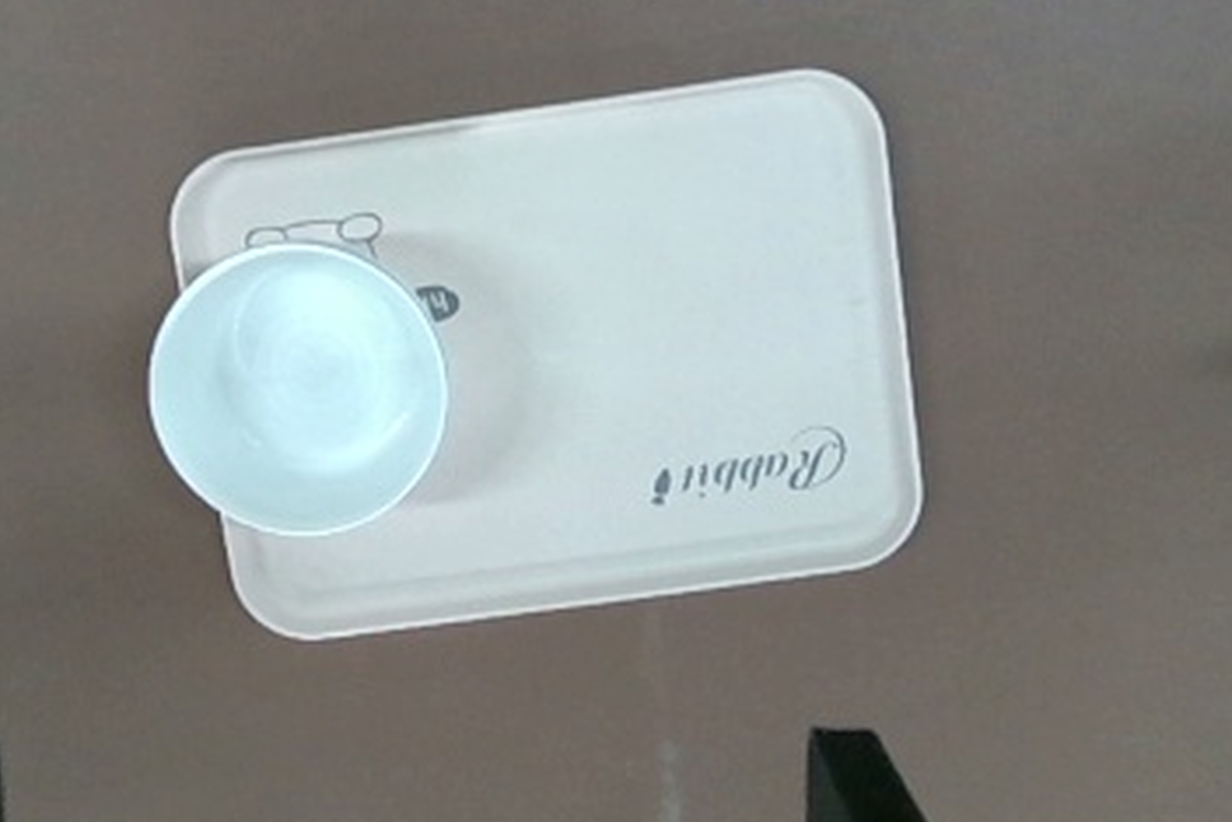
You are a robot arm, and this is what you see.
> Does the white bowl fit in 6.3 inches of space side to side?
yes
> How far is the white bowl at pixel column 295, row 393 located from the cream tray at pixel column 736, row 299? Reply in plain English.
It comes to 7.6 inches.
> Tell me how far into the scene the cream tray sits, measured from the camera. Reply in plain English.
Maybe 23.0 inches.
